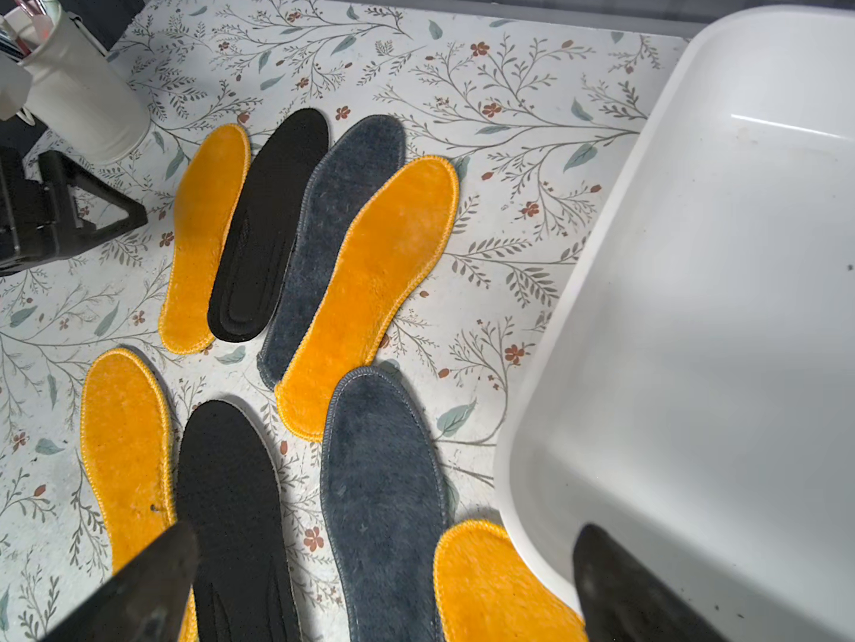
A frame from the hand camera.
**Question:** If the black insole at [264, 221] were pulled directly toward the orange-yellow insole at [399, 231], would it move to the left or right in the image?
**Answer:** Right.

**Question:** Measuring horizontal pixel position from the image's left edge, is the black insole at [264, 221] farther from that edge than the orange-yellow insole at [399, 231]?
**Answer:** No.

